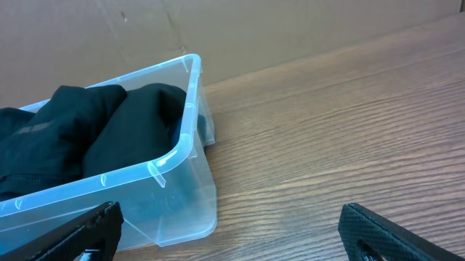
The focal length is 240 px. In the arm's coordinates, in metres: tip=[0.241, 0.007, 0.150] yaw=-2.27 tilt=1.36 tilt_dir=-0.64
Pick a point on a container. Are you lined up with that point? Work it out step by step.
Container: at (162, 188)
Where the gripper would land if lowered straight down: below the image
Gap right in the image ≈ -0.079 m
Gap up in the image ≈ 0.076 m
Image right, in the arm's axes = (cos(yaw), sin(yaw)) = (cos(-2.27), sin(-2.27)) = (-0.644, -0.765)
Image up, in the arm's axes = (-sin(yaw), cos(yaw)) = (0.765, -0.644)
Move = gap right * image right + gap up * image up = -0.079 * (-0.644, -0.765) + 0.076 * (0.765, -0.644) = (0.109, 0.011) m
Target = tip + move = (0.241, 0.007) + (0.109, 0.011) = (0.350, 0.018) m
Length of the move = sqrt(0.109^2 + 0.011^2) = 0.110 m
Lined up (within 0.02 m)? 0.110 >= 0.02, so no
